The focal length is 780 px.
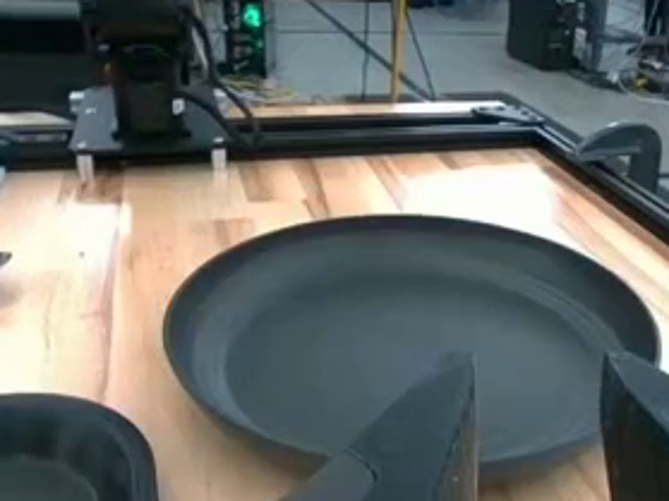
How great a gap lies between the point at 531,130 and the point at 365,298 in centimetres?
38.4

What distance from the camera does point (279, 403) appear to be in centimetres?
37.8

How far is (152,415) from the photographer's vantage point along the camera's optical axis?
1.262 ft

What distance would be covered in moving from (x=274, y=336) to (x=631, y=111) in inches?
168.90

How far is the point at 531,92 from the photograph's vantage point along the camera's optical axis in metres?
4.593

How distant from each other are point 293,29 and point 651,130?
187.43 inches

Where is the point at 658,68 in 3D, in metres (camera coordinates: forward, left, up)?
(4.747, -2.084, 1.181)

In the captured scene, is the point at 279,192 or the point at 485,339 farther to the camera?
the point at 279,192

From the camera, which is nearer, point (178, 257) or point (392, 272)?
point (392, 272)

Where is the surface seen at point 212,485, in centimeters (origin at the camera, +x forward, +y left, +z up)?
(33.9, 4.9, -9.8)

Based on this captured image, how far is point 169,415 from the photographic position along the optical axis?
15.13 inches

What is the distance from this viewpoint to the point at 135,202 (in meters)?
0.633

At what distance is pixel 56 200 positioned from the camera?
63.7 centimetres

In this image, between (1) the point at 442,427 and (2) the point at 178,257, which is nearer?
(1) the point at 442,427

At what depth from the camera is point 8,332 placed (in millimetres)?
458

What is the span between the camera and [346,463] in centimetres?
7.2

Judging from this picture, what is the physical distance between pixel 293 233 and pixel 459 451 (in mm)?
423

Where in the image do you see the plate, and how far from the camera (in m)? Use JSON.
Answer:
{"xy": [408, 329], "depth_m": 0.444}
